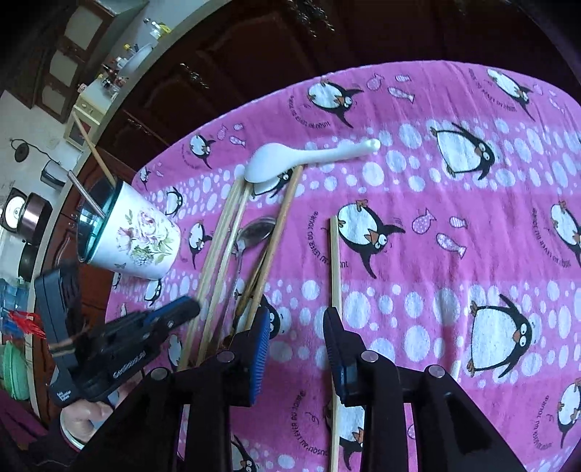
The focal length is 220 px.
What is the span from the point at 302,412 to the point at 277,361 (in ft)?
0.15

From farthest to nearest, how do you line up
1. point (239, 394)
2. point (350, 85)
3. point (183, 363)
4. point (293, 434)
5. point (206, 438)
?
point (183, 363), point (350, 85), point (293, 434), point (239, 394), point (206, 438)

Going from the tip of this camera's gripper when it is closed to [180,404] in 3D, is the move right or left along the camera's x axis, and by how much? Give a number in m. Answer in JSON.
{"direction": "left", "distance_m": 0.043}

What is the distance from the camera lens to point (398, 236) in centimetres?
14.7

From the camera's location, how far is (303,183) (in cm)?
20.3

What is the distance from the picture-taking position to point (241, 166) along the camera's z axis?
254 millimetres

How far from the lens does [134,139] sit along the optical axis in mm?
766

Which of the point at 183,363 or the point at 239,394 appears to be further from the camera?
the point at 183,363

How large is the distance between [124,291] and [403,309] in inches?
16.99

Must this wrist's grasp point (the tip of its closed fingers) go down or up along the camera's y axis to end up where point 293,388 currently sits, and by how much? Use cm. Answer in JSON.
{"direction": "down", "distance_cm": 5.8}

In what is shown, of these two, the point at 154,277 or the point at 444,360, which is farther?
the point at 154,277

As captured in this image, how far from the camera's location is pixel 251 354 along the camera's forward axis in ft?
0.28

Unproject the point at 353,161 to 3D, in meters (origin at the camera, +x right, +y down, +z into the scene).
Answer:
(0.055, -0.087, 0.183)

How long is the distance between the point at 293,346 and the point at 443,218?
0.14 metres

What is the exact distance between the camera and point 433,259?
129 millimetres

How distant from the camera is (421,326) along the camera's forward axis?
0.389ft

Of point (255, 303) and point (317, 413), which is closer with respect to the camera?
point (317, 413)

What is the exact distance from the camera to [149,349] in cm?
13.5

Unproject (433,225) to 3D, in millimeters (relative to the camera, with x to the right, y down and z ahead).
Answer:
(100, -23, 136)

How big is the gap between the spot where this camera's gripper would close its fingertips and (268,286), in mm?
60

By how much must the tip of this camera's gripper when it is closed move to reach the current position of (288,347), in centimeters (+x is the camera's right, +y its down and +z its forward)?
(-0.4, 3.0, 2.8)

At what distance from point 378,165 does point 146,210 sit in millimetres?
263

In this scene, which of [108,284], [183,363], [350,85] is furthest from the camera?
[108,284]

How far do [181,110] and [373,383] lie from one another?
967mm

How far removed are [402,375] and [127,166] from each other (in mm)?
1449

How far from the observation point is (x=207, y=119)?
27.91 inches

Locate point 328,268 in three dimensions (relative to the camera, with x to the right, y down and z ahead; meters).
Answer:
(0.027, 0.007, 0.164)
